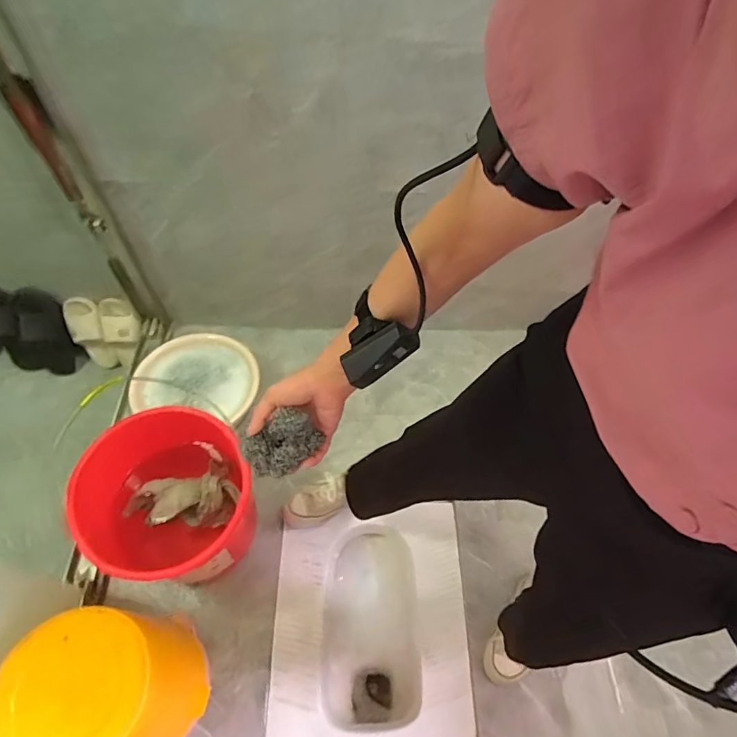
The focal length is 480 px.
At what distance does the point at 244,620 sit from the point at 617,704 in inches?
33.19

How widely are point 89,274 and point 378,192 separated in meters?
0.880

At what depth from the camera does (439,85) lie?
3.010 feet

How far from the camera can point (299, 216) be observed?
1146 mm

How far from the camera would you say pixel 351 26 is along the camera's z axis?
0.815 metres

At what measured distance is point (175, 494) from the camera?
102.5cm

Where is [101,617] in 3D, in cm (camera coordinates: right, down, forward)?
(-43.0, 40.8, 79.5)

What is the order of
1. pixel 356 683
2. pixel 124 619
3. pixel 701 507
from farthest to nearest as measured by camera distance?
pixel 356 683, pixel 124 619, pixel 701 507

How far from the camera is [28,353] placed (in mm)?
1502

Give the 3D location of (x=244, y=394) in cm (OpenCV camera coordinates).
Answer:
(-31.8, 7.2, 126.7)

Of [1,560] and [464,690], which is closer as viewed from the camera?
[464,690]

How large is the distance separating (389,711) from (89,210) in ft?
4.417

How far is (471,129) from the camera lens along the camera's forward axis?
3.249ft

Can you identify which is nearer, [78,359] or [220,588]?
[220,588]

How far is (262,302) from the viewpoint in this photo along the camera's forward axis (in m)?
1.462

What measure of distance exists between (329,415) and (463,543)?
0.767 m

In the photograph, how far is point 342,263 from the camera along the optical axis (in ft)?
4.202

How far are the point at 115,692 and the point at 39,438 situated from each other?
836 millimetres

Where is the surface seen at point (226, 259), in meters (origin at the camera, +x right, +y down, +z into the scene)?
(-0.375, -0.289, 1.330)

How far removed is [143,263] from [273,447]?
0.980 metres

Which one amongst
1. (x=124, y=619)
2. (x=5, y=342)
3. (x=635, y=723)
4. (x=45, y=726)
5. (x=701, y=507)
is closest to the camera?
(x=701, y=507)

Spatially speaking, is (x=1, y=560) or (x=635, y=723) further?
(x=1, y=560)

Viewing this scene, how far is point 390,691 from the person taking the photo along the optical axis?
3.628ft
